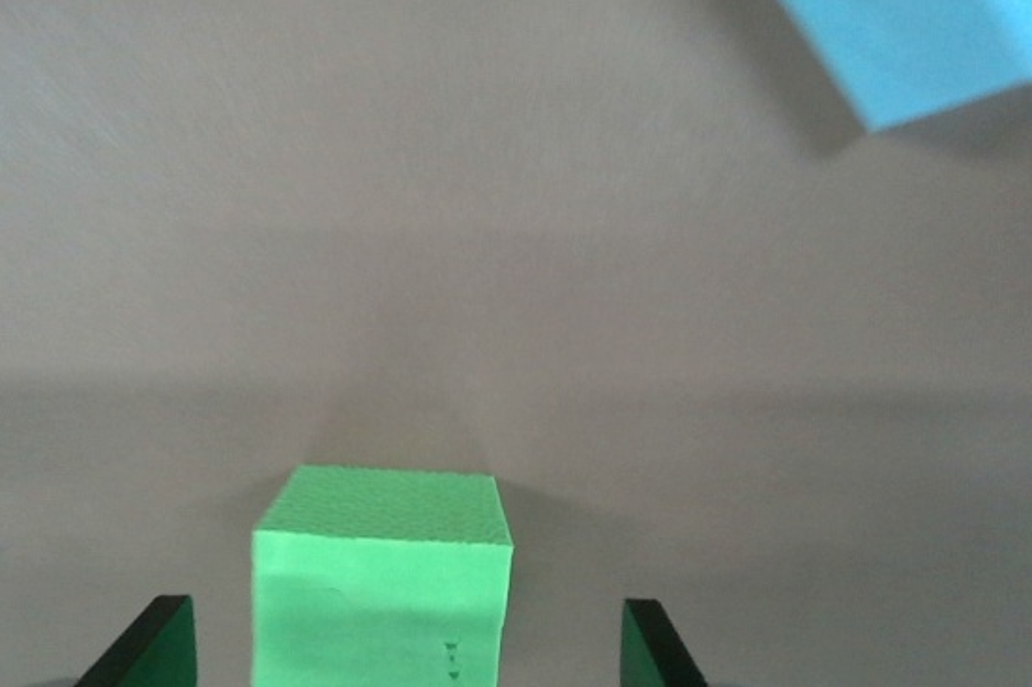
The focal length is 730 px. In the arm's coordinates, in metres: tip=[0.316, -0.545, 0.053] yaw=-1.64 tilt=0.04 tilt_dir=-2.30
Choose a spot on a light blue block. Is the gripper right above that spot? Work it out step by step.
Light blue block: pixel (920, 2)
Going straight down, the gripper lands at: (408, 634)
Error right in the picture: about 0.122 m
Error up in the picture: about 0.144 m
Picture right, in the arm's axes = (cos(yaw), sin(yaw)) = (cos(-1.64), sin(-1.64)) = (-0.069, -0.998)
Picture up, in the arm's axes = (-sin(yaw), cos(yaw)) = (0.998, -0.069)
Move = error right * picture right + error up * picture up = 0.122 * (-0.069, -0.998) + 0.144 * (0.998, -0.069) = (0.135, -0.132) m
Target = tip + move = (0.316, -0.545) + (0.135, -0.132) = (0.451, -0.677) m
Length of the move = sqrt(0.135^2 + (-0.132)^2) = 0.189 m
Lined up (within 0.02 m)? 0.189 >= 0.02, so no
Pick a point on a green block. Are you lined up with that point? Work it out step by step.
Green block: pixel (379, 564)
Going straight down, the gripper lands at: (408, 634)
Error right in the picture: about -0.006 m
Error up in the picture: about 0.017 m
Picture right, in the arm's axes = (cos(yaw), sin(yaw)) = (cos(-1.64), sin(-1.64)) = (-0.069, -0.998)
Picture up, in the arm's axes = (-sin(yaw), cos(yaw)) = (0.998, -0.069)
Move = error right * picture right + error up * picture up = -0.006 * (-0.069, -0.998) + 0.017 * (0.998, -0.069) = (0.017, 0.005) m
Target = tip + move = (0.316, -0.545) + (0.017, 0.005) = (0.333, -0.540) m
Length of the move = sqrt(0.017^2 + 0.005^2) = 0.018 m
Lined up (within 0.02 m)? 0.018 < 0.02, so yes
